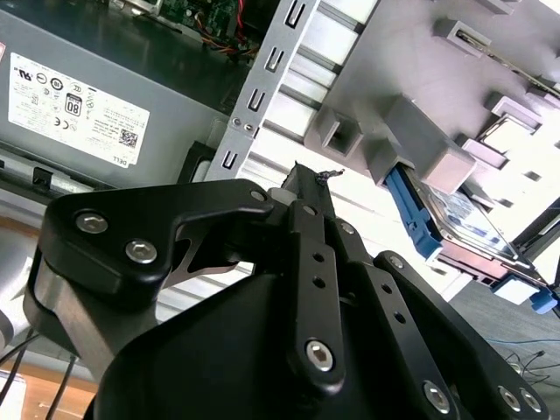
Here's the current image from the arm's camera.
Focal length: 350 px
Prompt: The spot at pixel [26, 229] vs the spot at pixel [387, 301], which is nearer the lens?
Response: spot at pixel [387, 301]

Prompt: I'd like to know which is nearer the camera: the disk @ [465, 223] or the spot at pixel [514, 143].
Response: disk @ [465, 223]

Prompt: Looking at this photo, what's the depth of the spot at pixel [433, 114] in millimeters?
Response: 343

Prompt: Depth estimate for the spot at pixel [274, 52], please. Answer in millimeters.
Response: 166

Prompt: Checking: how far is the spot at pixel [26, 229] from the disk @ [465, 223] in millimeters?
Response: 502

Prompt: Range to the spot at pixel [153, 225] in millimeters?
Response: 82

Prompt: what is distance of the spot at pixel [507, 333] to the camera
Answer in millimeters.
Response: 1715

